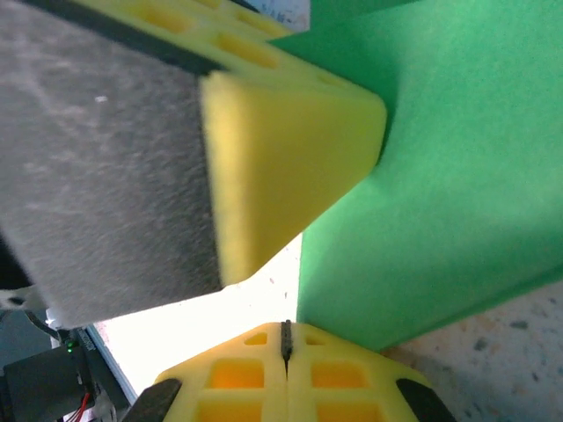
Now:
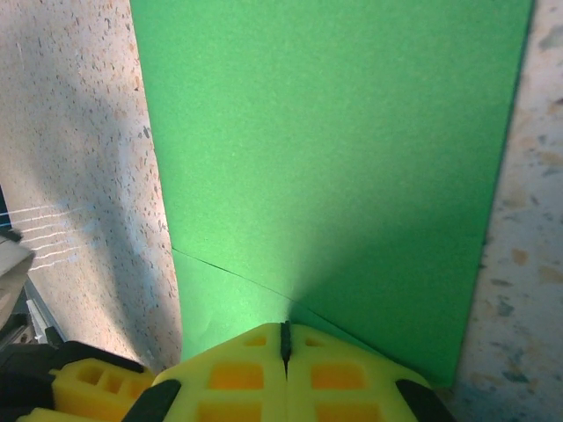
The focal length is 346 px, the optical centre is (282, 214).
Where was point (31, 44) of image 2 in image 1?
out of view
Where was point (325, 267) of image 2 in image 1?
moved
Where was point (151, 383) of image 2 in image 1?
on the gripper
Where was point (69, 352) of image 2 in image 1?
moved
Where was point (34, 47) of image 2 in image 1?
out of view
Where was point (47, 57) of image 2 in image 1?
out of view
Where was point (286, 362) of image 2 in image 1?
on the gripper
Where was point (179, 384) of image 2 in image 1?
on the gripper
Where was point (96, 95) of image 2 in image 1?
out of view
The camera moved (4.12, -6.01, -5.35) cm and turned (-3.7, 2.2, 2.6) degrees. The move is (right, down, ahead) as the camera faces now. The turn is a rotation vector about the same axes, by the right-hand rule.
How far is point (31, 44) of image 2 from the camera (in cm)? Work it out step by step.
In image 1: out of view, so can't triangulate
Depth by eye: about 21.5 cm
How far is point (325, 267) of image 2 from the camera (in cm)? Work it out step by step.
In image 1: it moved, so can't triangulate
Depth by eye: about 8.0 cm
